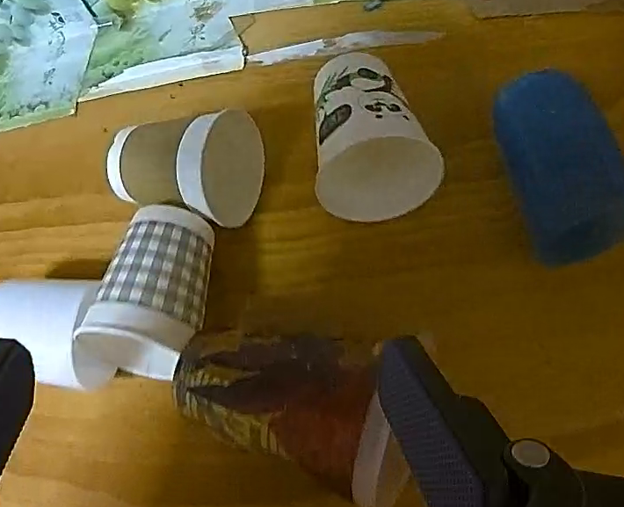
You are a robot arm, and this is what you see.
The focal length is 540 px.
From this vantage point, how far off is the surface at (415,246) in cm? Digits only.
31.6
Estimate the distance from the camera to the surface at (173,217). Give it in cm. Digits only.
29.4
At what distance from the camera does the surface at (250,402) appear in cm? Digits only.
23.0
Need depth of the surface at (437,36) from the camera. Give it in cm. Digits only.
37.6
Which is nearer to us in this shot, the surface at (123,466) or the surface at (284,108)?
surface at (123,466)
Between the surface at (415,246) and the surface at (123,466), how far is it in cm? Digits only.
21.4
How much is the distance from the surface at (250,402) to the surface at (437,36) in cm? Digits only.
29.3
